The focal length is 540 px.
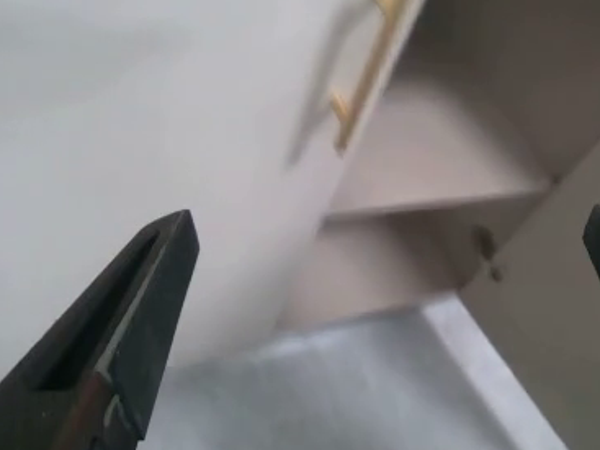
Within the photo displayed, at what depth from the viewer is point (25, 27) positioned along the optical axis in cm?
26.6

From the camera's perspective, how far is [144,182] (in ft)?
1.28

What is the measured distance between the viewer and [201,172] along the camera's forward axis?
409 millimetres

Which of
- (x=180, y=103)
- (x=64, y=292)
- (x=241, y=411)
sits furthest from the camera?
(x=241, y=411)

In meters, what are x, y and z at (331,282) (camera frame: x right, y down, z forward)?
(0.052, 0.092, 0.849)

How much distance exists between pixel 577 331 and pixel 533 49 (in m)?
0.40

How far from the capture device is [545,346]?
0.77 meters

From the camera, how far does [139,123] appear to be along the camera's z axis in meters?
0.34

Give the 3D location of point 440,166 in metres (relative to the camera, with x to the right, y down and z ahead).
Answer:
(0.182, -0.076, 0.672)

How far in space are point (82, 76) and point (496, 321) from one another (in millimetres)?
738

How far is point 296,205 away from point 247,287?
14.0cm

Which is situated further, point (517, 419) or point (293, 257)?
point (517, 419)

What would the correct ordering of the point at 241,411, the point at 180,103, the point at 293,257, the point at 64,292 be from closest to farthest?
the point at 180,103 → the point at 64,292 → the point at 293,257 → the point at 241,411

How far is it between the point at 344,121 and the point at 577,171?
417 mm

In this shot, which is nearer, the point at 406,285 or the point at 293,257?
the point at 293,257

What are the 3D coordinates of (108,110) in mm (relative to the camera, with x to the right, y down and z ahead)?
(-111, -67, 326)

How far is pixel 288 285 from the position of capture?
2.139 feet

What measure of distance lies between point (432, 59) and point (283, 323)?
0.47 metres

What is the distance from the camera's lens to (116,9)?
27.9cm

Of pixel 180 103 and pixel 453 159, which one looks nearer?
pixel 180 103

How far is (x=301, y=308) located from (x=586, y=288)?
0.41 m

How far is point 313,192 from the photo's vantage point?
1.667 feet

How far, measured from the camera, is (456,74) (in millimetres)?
819
